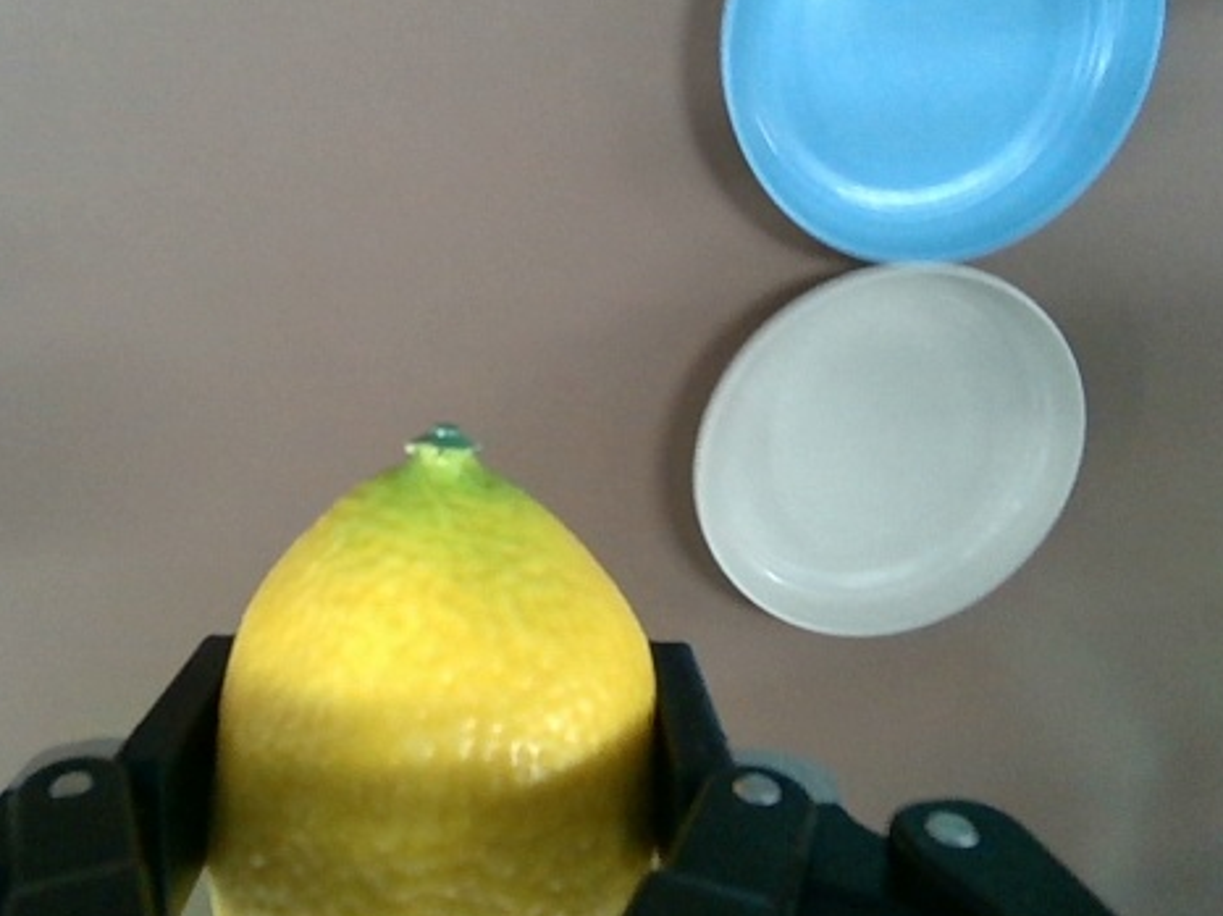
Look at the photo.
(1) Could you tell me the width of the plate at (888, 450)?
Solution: about 194 millimetres
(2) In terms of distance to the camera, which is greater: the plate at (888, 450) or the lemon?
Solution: the plate
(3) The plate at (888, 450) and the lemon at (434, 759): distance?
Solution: about 446 millimetres
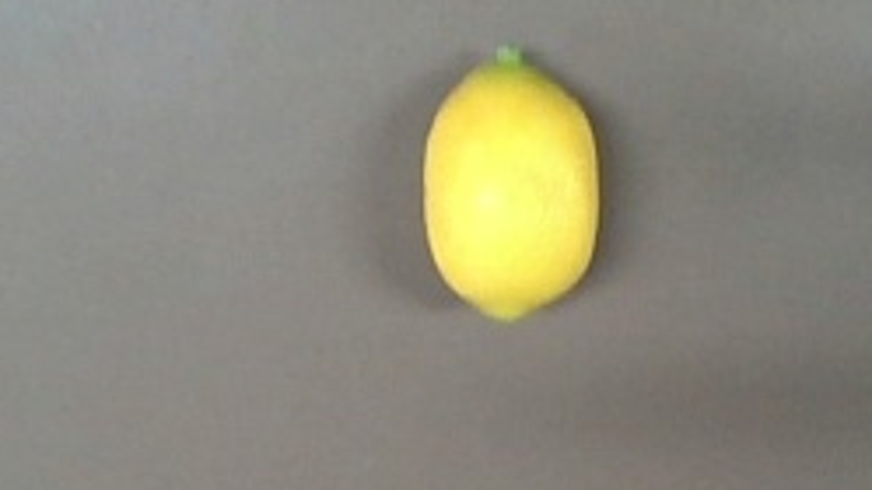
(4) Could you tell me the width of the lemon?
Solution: about 58 millimetres
